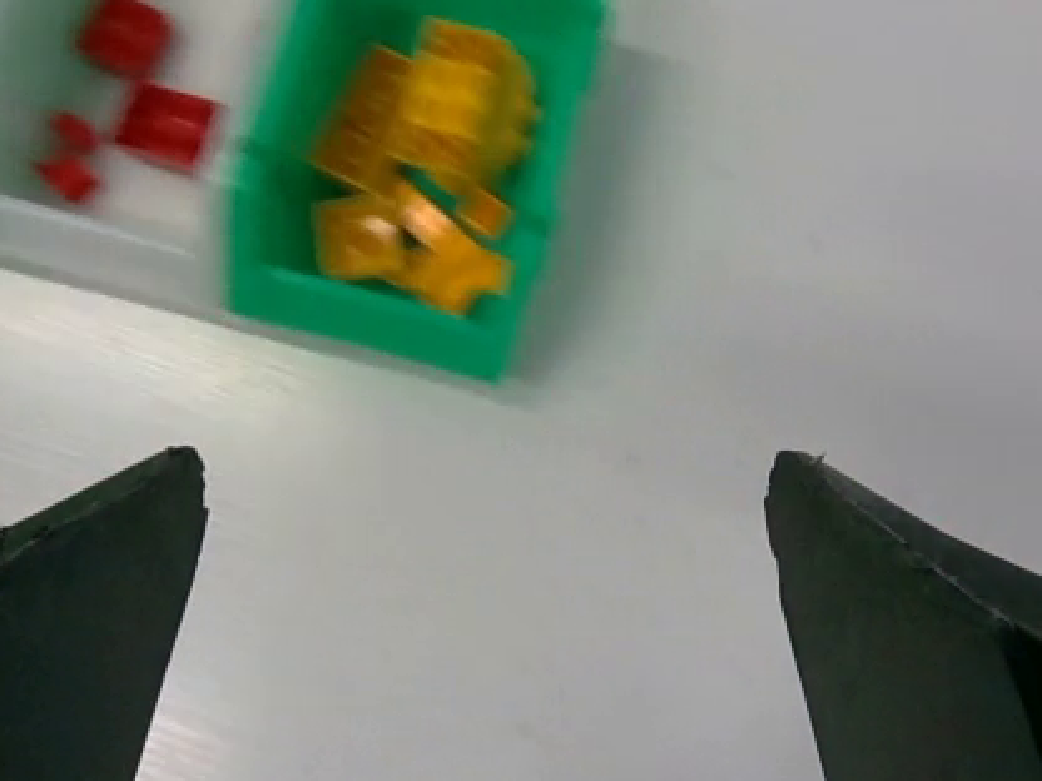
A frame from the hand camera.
Measure the width of the red lego at column 126, row 36 from the image. Answer: 36mm.
What distance is the red lego at column 126, row 36 from the camera at? Answer: 441mm.
